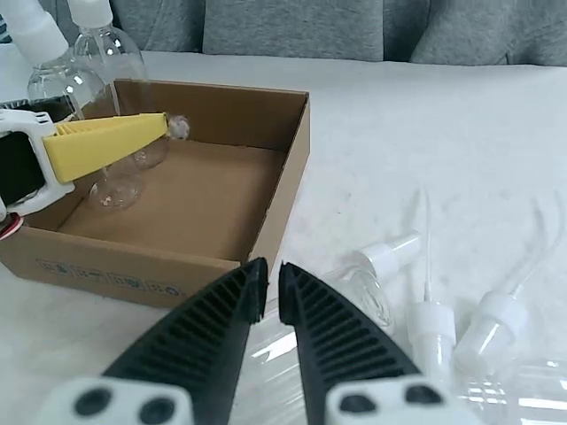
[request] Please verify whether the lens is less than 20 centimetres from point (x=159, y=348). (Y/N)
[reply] Y.
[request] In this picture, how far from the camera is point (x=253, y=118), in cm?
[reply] Roughly 29.8 centimetres from the viewpoint.
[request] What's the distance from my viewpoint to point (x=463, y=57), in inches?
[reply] I'd say 16.4 inches.
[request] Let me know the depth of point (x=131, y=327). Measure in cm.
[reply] I'd estimate 21.6 centimetres.
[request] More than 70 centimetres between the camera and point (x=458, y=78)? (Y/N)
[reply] N.
